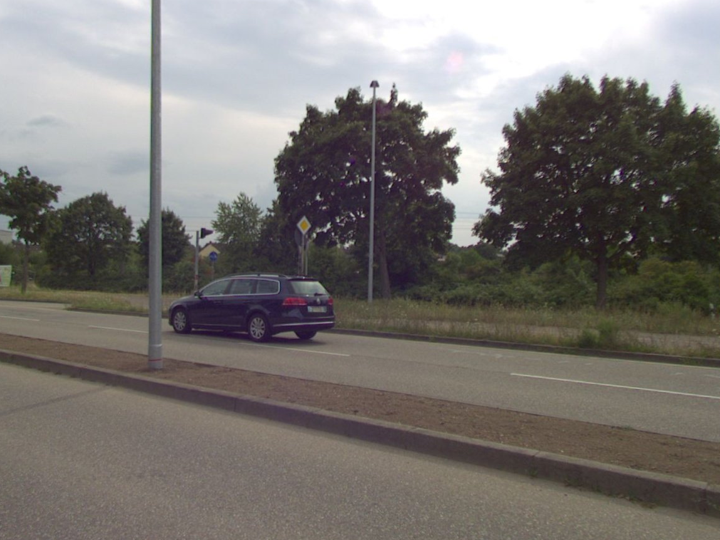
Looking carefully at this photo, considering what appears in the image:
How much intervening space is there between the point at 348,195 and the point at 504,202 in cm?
886

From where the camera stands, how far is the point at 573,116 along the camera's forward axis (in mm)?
32290

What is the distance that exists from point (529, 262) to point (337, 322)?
75.0 ft

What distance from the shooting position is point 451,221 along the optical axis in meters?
32.2

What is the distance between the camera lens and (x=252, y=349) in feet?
36.7

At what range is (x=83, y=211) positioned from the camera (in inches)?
2754

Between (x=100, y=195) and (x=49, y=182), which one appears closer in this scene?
(x=49, y=182)

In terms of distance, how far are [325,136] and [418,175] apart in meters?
6.94

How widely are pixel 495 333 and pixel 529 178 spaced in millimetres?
20251

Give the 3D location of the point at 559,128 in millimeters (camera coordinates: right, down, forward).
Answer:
(9688, -6758, 31865)

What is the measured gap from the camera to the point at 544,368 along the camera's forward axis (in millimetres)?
10105

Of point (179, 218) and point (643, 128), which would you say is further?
point (179, 218)

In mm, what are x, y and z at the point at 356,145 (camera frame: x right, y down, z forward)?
(-244, -6016, 31175)

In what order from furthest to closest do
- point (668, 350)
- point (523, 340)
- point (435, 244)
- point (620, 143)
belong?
point (435, 244)
point (620, 143)
point (523, 340)
point (668, 350)

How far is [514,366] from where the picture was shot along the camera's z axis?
10397 mm

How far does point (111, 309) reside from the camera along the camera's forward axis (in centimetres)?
2313

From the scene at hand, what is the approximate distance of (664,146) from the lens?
31838mm

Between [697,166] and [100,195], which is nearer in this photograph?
[697,166]

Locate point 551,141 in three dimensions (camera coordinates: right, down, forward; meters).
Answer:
(9.41, -6.19, 32.26)

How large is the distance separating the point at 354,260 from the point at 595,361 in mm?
60699

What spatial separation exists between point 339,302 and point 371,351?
1432mm

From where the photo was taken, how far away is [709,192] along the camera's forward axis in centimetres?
3158

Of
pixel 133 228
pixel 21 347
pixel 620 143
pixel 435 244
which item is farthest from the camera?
pixel 133 228
